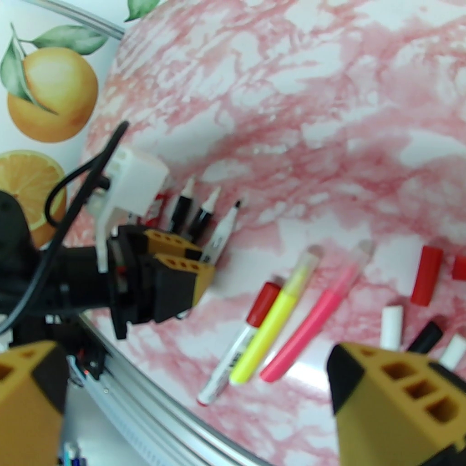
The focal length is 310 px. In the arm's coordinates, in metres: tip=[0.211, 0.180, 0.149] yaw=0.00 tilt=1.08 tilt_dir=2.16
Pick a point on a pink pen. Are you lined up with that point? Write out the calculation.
Pink pen: at (331, 298)
Spot straight below the gripper: (350, 335)
Gap right in the picture ≈ -0.009 m
Gap up in the picture ≈ 0.028 m
Picture right, in the arm's axes = (cos(yaw), sin(yaw)) = (cos(0.00), sin(0.00)) = (1.000, 0.000)
Picture up, in the arm's axes = (-sin(yaw), cos(yaw)) = (0.000, 1.000)
Move = gap right * picture right + gap up * picture up = -0.009 * (1.000, 0.000) + 0.028 * (0.000, 1.000) = (-0.009, 0.028) m
Target = tip + move = (0.211, 0.180) + (-0.009, 0.028) = (0.202, 0.208) m
Distance to move = sqrt((-0.009)^2 + 0.028^2) = 0.029 m
Lined up (within 0.02 m)? 0.029 >= 0.02, so no
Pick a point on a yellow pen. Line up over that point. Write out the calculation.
Yellow pen: at (293, 288)
Spot straight below the gripper: (350, 335)
Gap right in the picture ≈ -0.040 m
Gap up in the picture ≈ 0.041 m
Picture right, in the arm's axes = (cos(yaw), sin(yaw)) = (cos(0.00), sin(0.00)) = (1.000, 0.000)
Picture up, in the arm's axes = (-sin(yaw), cos(yaw)) = (0.000, 1.000)
Move = gap right * picture right + gap up * picture up = -0.040 * (1.000, 0.000) + 0.041 * (0.000, 1.000) = (-0.040, 0.041) m
Target = tip + move = (0.211, 0.180) + (-0.040, 0.041) = (0.171, 0.221) m
Distance to move = sqrt((-0.040)^2 + 0.041^2) = 0.057 m
Lined up before the move (within 0.02 m)? 0.057 >= 0.02, so no
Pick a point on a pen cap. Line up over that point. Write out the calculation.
Pen cap: at (309, 259)
Spot straight below the gripper: (350, 335)
Gap right in the picture ≈ -0.025 m
Gap up in the picture ≈ 0.061 m
Picture right, in the arm's axes = (cos(yaw), sin(yaw)) = (cos(0.00), sin(0.00)) = (1.000, 0.000)
Picture up, in the arm's axes = (-sin(yaw), cos(yaw)) = (0.000, 1.000)
Move = gap right * picture right + gap up * picture up = -0.025 * (1.000, 0.000) + 0.061 * (0.000, 1.000) = (-0.025, 0.061) m
Target = tip + move = (0.211, 0.180) + (-0.025, 0.061) = (0.186, 0.241) m
Distance to move = sqrt((-0.025)^2 + 0.061^2) = 0.066 m
Lined up before the move (within 0.02 m)? 0.066 >= 0.02, so no
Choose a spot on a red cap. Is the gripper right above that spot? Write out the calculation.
Red cap: at (271, 290)
Spot straight below the gripper: (350, 335)
Gap right in the picture ≈ -0.061 m
Gap up in the picture ≈ 0.042 m
Picture right, in the arm's axes = (cos(yaw), sin(yaw)) = (cos(0.00), sin(0.00)) = (1.000, 0.000)
Picture up, in the arm's axes = (-sin(yaw), cos(yaw)) = (0.000, 1.000)
Move = gap right * picture right + gap up * picture up = -0.061 * (1.000, 0.000) + 0.042 * (0.000, 1.000) = (-0.061, 0.042) m
Target = tip + move = (0.211, 0.180) + (-0.061, 0.042) = (0.150, 0.222) m
Distance to move = sqrt((-0.061)^2 + 0.042^2) = 0.074 m
Lined up (within 0.02 m)? 0.074 >= 0.02, so no
